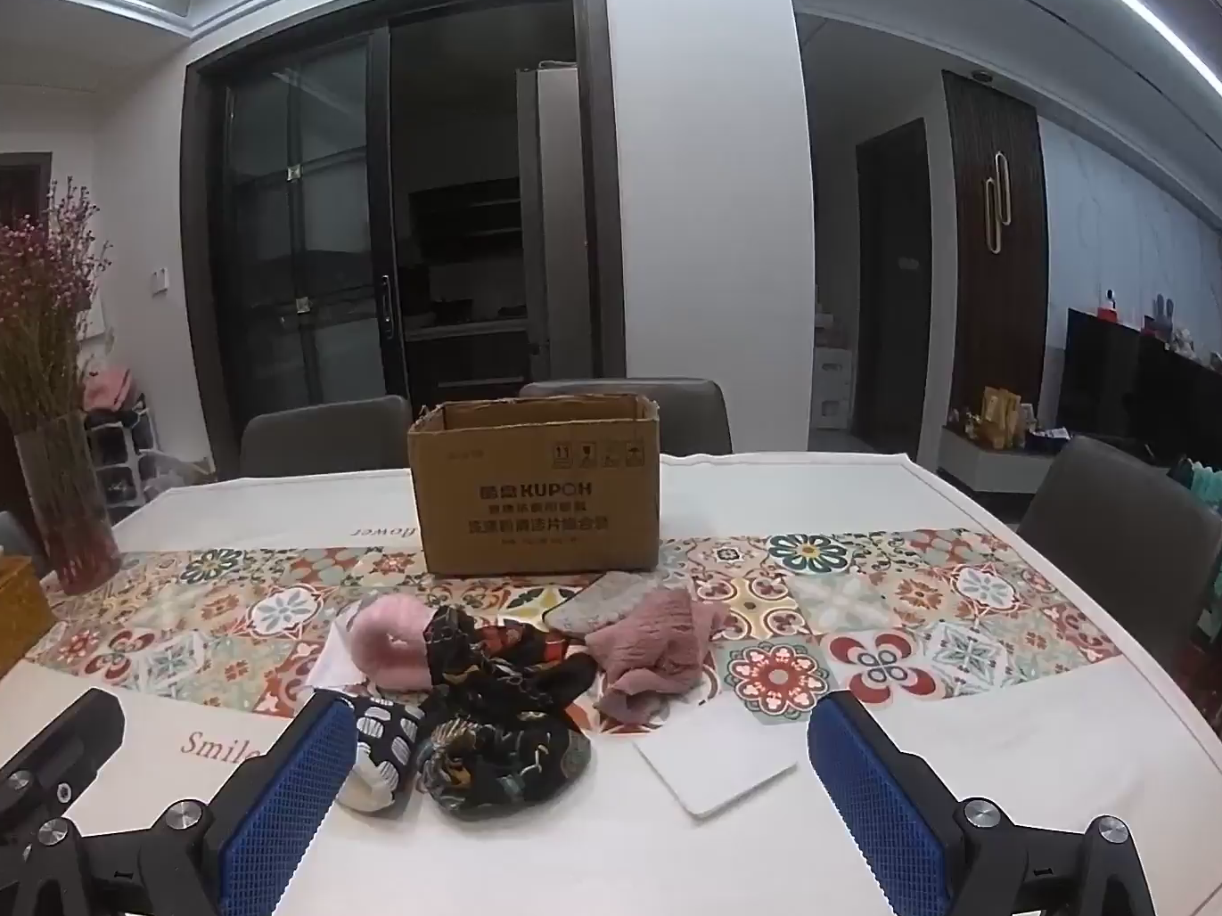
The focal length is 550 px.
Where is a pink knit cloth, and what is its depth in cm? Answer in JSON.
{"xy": [651, 652], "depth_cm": 37.2}
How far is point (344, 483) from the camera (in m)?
0.848
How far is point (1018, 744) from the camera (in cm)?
28.1
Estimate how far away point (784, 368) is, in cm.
157.0
